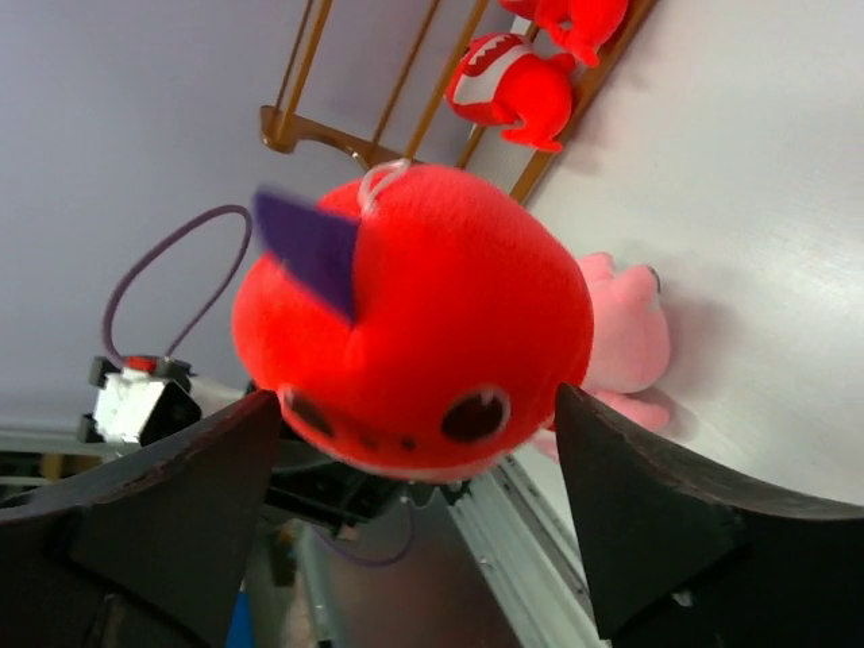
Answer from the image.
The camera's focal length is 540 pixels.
What's the distance between the gripper's fingertips and the red monster @ <412, 313>? Tell me briefly.
Answer: roughly 2.5 cm
quick check: the pink pig left or right of the tool tip
Tell me briefly.
Answer: Confirmed: right.
Tell me how much farther the gripper must advance to line up with the pink pig. Tell me briefly.
Answer: 16.6 cm.
